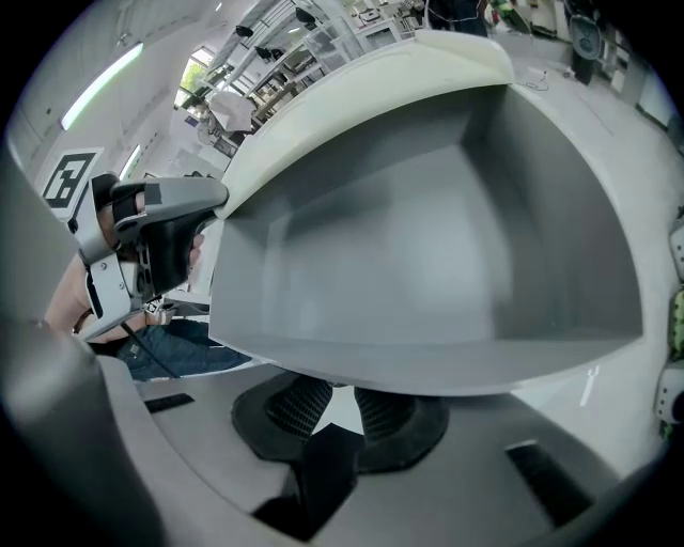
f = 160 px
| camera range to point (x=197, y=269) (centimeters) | 82.2 |
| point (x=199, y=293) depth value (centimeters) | 74.4 |
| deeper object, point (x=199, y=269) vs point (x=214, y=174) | point (x=214, y=174) |
